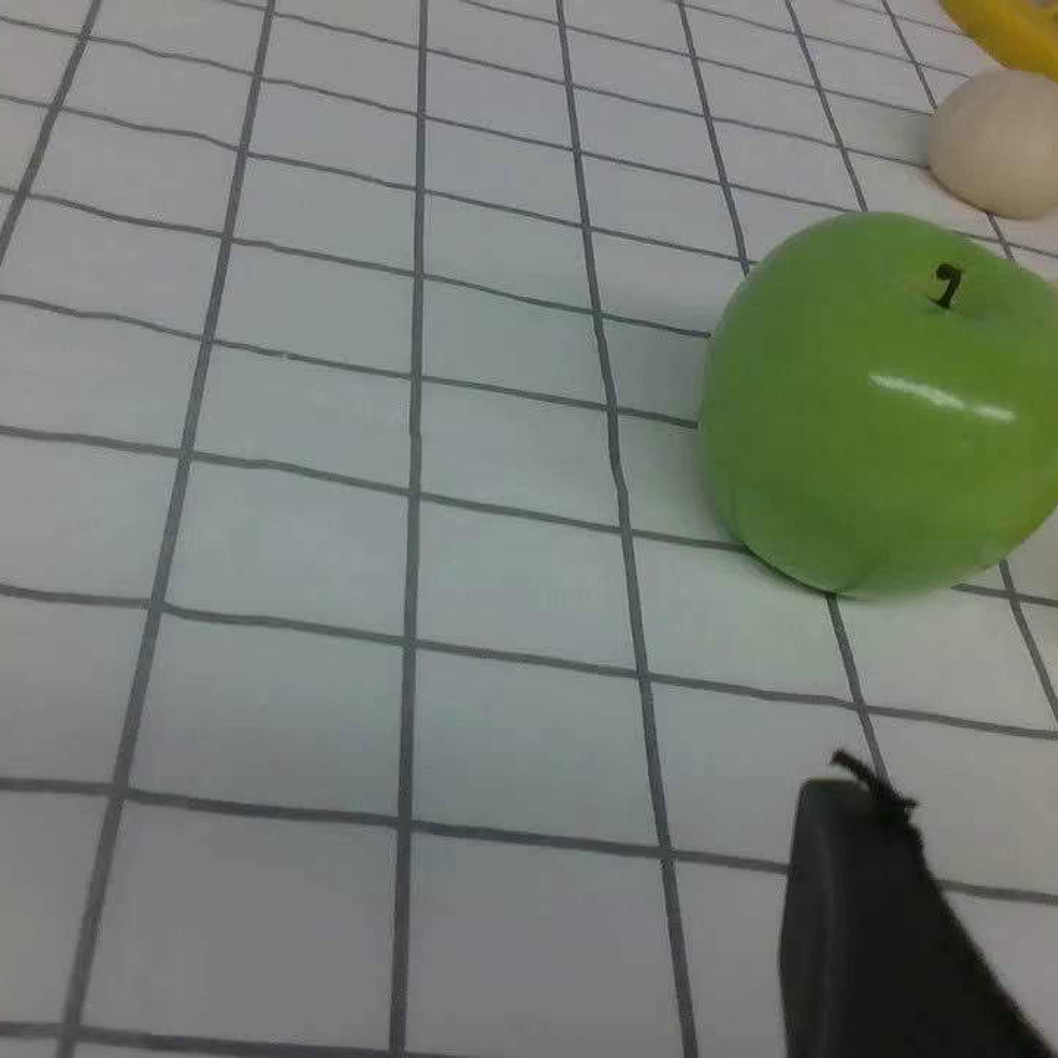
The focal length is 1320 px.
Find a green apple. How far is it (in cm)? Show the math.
Position in the image: (895, 376)
Edge pixels: (804, 581), (973, 242)
Apparent size = sqrt((973 - 804)^2 + (581 - 242)^2) = 379 px
Physical size ≈ 7.5 cm
Distance from the camera = focal length * physical size / apparent size = 1320 * 7.5 / 379 = 26.1 cm
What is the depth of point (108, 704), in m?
0.217
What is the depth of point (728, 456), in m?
0.265
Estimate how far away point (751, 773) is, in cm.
24.7
